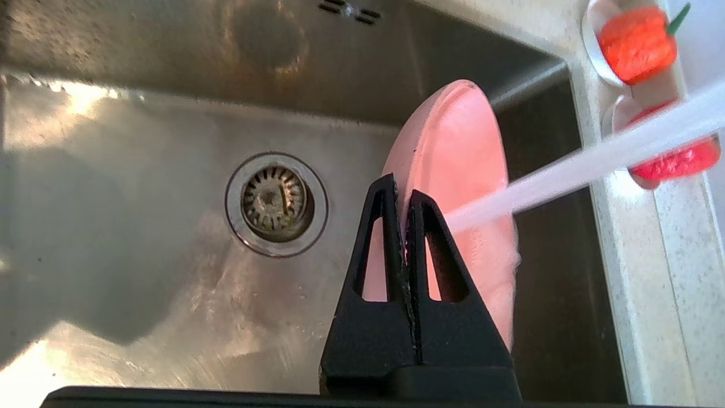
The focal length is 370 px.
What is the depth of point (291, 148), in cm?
42.2
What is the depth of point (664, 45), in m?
0.376
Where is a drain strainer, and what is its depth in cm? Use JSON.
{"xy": [275, 193], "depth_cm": 40.7}
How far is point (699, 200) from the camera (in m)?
0.385
